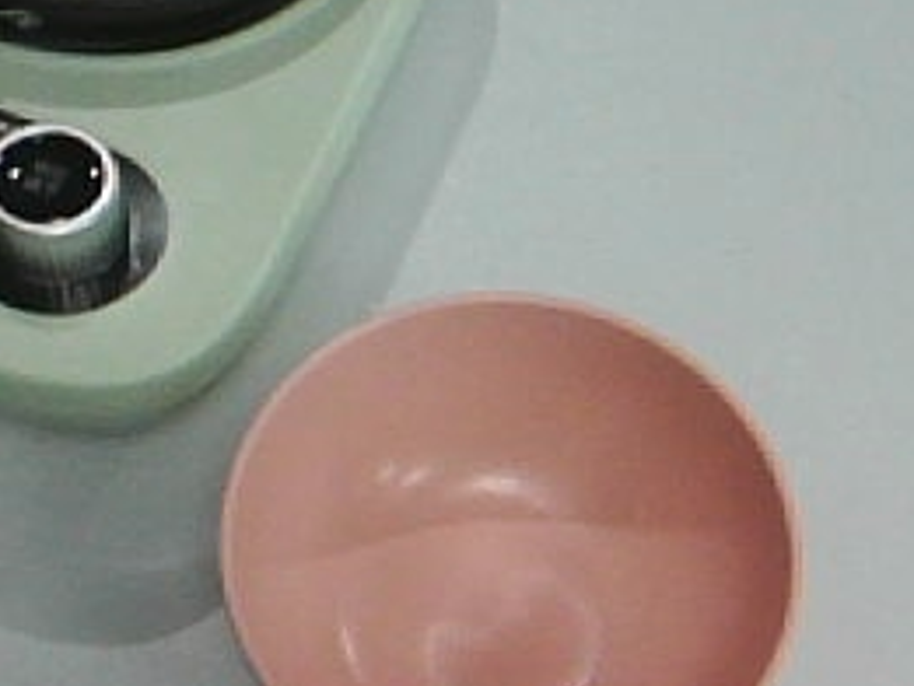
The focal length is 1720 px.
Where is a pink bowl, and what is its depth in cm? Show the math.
Position in the image: (513, 526)
Edges: (222, 556), (796, 556)
Apparent size = 796 - 222 = 574 px
Real size ~ 13.5 cm
Distance from the camera = focal length * real size / apparent size = 1720 * 13.5 / 574 = 40.5 cm
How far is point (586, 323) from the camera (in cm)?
41.9
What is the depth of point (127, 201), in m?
0.420
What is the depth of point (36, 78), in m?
0.438
